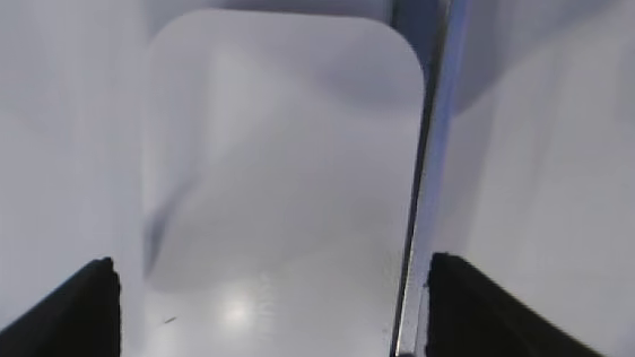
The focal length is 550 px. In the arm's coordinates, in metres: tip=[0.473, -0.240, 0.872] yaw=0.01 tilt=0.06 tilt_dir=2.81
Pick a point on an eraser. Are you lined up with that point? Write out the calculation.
Eraser: pixel (279, 231)
Spot straight below the gripper: (272, 264)
Gap right in the image ~ 0.001 m
Gap up in the image ~ 0.008 m
Image right, in the arm's axes = (cos(yaw), sin(yaw)) = (cos(0.01), sin(0.01)) = (1.000, 0.010)
Image up, in the arm's axes = (-sin(yaw), cos(yaw)) = (-0.010, 1.000)
Move = gap right * image right + gap up * image up = 0.001 * (1.000, 0.010) + 0.008 * (-0.010, 1.000) = (0.001, 0.008) m
New position = tip + move = (0.473, -0.240) + (0.001, 0.008) = (0.474, -0.232) m
Length of the move = sqrt(0.001**2 + 0.008**2) = 0.008 m
Lined up (within 0.02 m)? 0.008 < 0.02, so yes
